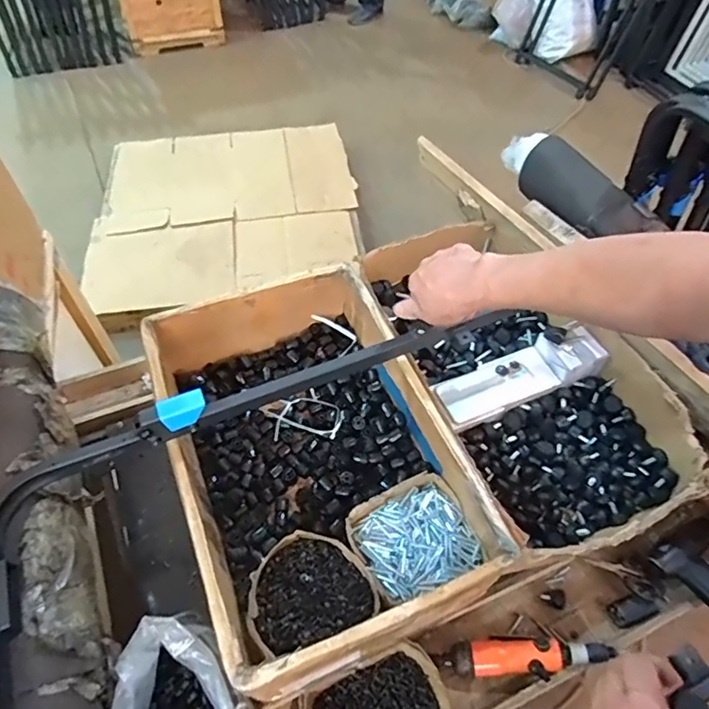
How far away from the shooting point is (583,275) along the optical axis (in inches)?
18.07

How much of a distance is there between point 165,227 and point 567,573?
1.819 meters

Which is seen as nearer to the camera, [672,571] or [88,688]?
[88,688]

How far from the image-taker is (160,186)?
2.169 m

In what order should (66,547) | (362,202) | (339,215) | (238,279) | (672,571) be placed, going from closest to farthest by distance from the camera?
(66,547)
(672,571)
(238,279)
(339,215)
(362,202)

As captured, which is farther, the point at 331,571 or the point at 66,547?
the point at 331,571

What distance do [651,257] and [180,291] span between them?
5.490 ft

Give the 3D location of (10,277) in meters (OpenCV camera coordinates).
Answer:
(-0.596, -0.134, 0.918)

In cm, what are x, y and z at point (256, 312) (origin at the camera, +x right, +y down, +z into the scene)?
(-16.0, -6.8, 86.0)

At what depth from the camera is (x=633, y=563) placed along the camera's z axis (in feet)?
2.642

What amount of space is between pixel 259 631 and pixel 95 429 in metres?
0.468

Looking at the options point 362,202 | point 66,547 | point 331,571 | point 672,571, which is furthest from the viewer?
point 362,202

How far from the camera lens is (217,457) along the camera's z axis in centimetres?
82.8

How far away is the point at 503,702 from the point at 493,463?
0.312 m

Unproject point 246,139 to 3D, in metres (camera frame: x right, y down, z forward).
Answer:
(-0.482, -0.960, 2.360)

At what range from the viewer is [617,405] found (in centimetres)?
85.7

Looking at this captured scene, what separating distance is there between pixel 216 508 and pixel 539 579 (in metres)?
0.492

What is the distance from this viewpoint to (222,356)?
930 millimetres

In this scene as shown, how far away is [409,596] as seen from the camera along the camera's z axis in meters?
0.664

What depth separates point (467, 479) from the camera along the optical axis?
2.167 feet

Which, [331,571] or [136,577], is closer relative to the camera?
[331,571]

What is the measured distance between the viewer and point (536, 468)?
2.712ft

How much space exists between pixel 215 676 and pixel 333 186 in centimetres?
192.6
